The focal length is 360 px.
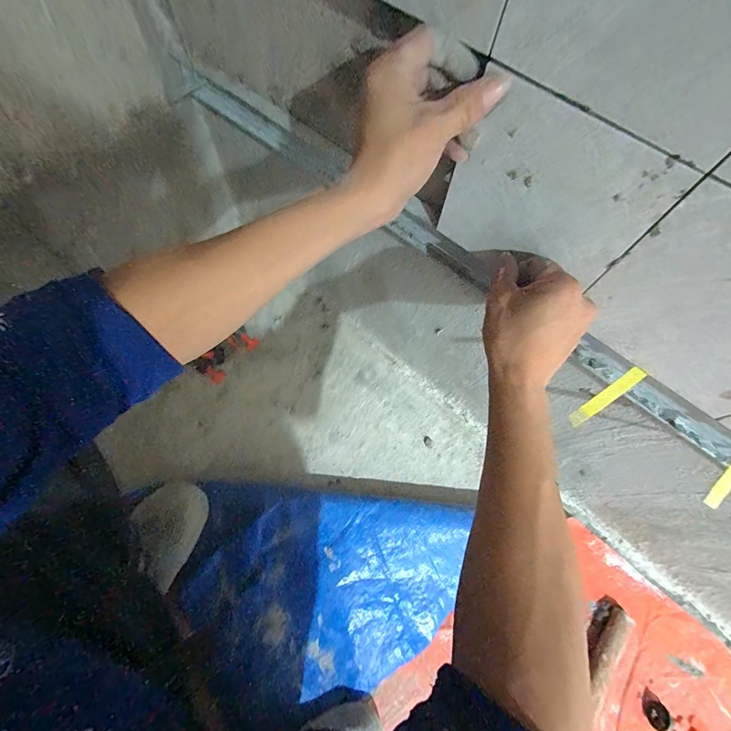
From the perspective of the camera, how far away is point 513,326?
0.28 meters

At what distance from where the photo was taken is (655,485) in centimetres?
46.0

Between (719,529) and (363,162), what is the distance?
0.57 metres

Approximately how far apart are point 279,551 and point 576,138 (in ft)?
2.05

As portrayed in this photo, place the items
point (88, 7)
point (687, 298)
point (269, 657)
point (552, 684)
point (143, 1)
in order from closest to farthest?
point (552, 684) → point (687, 298) → point (88, 7) → point (143, 1) → point (269, 657)

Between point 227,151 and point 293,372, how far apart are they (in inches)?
16.27

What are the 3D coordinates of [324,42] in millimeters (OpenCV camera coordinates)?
(-38, -302, 338)

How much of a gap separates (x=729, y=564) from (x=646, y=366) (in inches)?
15.00

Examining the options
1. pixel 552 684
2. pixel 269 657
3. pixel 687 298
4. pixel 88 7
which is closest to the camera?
pixel 552 684

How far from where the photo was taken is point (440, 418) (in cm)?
69.4

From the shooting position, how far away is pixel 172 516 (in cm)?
58.8

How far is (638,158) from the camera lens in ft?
0.71

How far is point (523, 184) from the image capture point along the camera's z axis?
0.28 meters

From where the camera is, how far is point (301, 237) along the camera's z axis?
0.815 ft

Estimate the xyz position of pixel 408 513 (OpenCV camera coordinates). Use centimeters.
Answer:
(7.0, 23.8, 58.3)

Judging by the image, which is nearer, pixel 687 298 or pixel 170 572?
pixel 687 298

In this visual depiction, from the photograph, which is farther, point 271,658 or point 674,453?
point 271,658

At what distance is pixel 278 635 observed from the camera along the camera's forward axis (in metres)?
0.56

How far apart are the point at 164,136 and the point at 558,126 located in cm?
58.3

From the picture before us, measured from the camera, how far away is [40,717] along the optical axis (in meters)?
0.38

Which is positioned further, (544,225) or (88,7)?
(88,7)

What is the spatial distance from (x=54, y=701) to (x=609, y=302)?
2.299ft

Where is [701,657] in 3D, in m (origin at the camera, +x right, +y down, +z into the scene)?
(0.526, 0.457, 0.566)
